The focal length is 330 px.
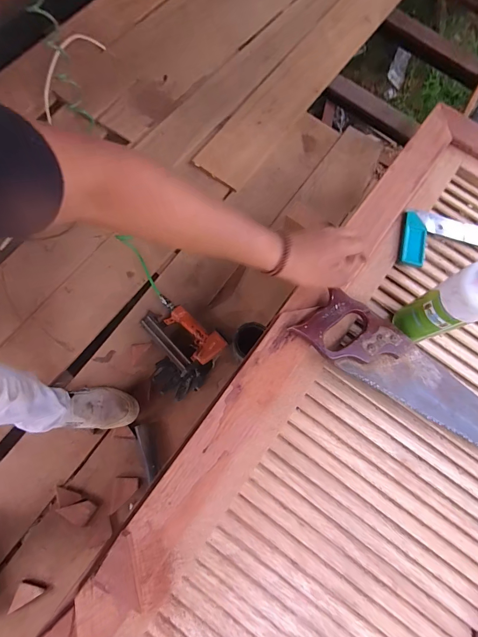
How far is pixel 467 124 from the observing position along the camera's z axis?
634mm

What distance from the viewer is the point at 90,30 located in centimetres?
139.7

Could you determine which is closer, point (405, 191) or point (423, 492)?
point (423, 492)

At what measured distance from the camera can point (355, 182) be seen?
1.20 m

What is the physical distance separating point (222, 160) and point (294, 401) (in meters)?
1.03

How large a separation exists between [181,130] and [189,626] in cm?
136.0

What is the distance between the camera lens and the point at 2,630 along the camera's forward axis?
2.551 ft

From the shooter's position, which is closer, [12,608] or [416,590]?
[416,590]

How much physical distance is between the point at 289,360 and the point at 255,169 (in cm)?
96.1

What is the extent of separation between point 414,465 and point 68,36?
5.699 feet

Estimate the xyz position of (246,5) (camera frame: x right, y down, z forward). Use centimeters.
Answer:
(3.6, -128.5, 143.5)

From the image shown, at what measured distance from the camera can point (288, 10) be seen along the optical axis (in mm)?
1418

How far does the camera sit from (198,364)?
98.9cm

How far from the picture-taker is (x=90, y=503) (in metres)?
0.88

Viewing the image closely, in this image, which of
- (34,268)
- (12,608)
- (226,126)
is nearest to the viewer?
(12,608)

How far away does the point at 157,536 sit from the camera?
422 mm

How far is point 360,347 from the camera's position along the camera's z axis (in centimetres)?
48.4

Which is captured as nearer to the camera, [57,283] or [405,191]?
[405,191]

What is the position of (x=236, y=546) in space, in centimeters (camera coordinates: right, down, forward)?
(-0.3, 32.7, 44.9)

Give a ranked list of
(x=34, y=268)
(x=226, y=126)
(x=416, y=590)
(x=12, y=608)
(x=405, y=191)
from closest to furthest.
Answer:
1. (x=416, y=590)
2. (x=405, y=191)
3. (x=12, y=608)
4. (x=34, y=268)
5. (x=226, y=126)

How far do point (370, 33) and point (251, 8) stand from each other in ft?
1.65

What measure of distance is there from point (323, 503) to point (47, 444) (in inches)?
31.55

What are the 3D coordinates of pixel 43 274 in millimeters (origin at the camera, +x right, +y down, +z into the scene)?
(-604, -131, 1057)
